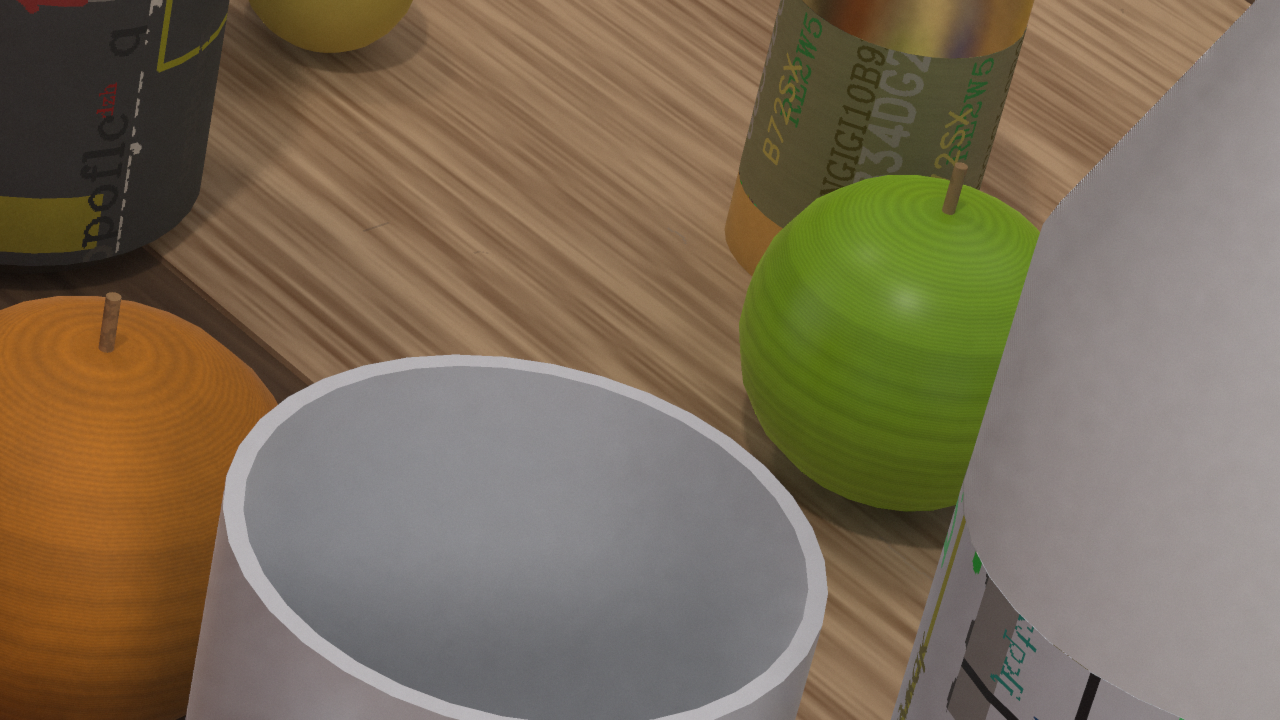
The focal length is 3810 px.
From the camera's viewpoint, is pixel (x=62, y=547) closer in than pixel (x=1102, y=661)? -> no
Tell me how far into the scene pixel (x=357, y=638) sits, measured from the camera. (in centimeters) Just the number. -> 62.4
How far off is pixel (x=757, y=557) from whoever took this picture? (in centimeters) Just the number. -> 59.1
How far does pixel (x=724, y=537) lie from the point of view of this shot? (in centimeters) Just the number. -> 59.8
